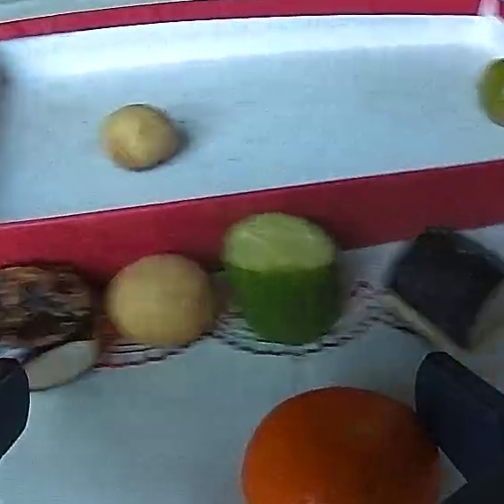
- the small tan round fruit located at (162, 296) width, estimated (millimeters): 32
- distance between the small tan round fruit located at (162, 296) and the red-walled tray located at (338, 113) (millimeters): 169
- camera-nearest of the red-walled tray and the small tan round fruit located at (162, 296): small tan round fruit
